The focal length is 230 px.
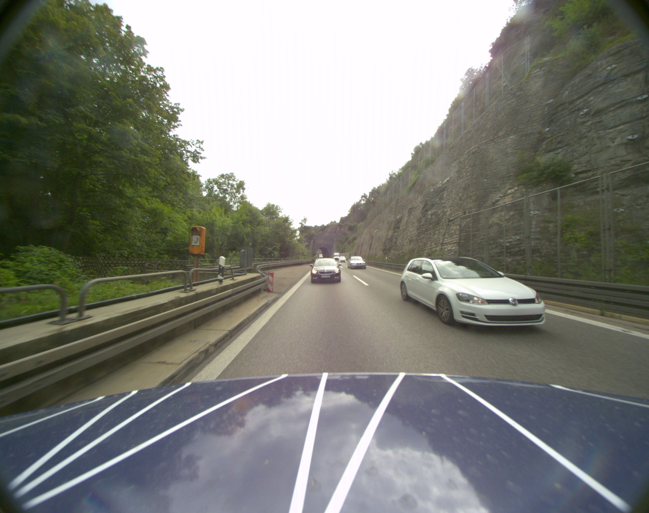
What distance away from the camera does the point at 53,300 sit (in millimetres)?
4199

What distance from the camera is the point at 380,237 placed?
117 feet

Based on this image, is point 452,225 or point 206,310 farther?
point 452,225

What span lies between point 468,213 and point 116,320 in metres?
16.4

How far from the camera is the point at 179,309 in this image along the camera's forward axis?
3.92 metres

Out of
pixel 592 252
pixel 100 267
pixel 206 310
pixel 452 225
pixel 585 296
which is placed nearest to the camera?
pixel 206 310

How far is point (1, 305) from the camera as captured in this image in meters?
3.60

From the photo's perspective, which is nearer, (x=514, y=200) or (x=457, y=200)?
(x=514, y=200)

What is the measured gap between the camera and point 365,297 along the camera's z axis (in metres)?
9.09

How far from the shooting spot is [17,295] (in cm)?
395

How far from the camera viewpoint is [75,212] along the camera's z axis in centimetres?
784

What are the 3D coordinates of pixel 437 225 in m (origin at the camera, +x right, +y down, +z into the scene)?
(8.68, -2.61, 17.78)

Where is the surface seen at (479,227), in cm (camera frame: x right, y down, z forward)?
(889, -182, 1322)

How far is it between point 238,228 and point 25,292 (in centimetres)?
2216

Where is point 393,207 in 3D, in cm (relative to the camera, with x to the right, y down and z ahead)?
(1003, -763, 3382)

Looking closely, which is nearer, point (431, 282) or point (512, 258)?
point (431, 282)

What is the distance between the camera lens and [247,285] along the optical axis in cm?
714

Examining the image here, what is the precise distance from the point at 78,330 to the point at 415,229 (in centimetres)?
2285

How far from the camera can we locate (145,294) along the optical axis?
6301mm

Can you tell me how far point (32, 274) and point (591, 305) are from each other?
41.7 feet

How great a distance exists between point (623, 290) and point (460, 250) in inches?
267

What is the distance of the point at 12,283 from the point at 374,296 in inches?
370

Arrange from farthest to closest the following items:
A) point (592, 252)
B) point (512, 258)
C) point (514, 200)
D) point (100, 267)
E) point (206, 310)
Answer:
point (514, 200)
point (512, 258)
point (592, 252)
point (100, 267)
point (206, 310)
